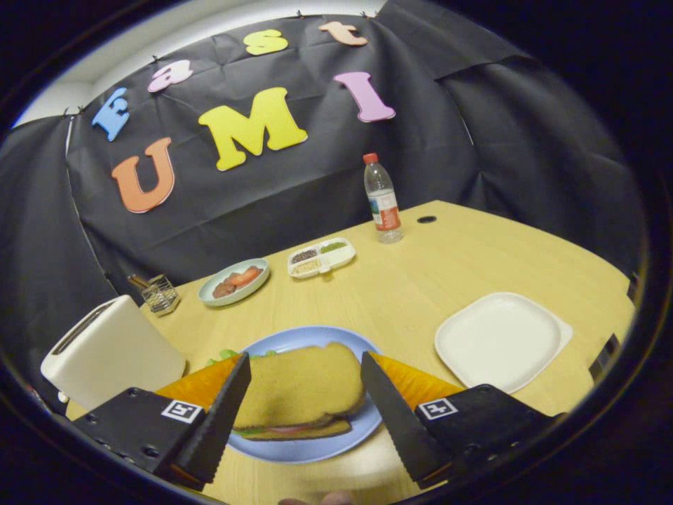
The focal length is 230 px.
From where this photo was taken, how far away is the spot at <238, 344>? Approx. 30.6 cm
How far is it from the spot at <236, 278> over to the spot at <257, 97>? Approx. 77.4 cm
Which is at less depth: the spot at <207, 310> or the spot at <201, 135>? The spot at <207, 310>
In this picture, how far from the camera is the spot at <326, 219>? Approx. 84.3 cm
